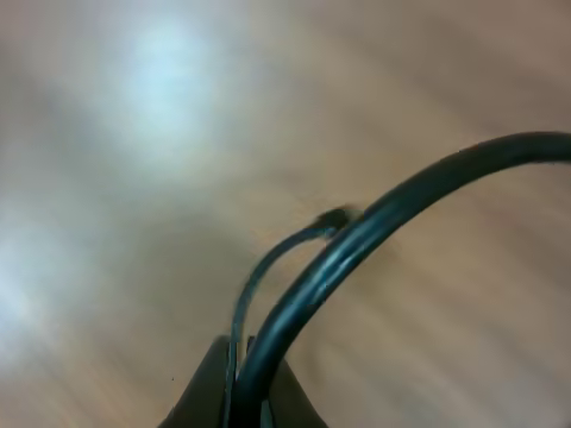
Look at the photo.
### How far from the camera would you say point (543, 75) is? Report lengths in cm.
25.7 cm

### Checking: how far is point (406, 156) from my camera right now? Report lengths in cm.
25.7 cm

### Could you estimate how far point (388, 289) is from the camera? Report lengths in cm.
25.0 cm

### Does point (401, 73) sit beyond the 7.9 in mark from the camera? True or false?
true

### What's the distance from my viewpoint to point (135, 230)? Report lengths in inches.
10.3 in

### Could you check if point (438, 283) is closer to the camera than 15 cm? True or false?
false

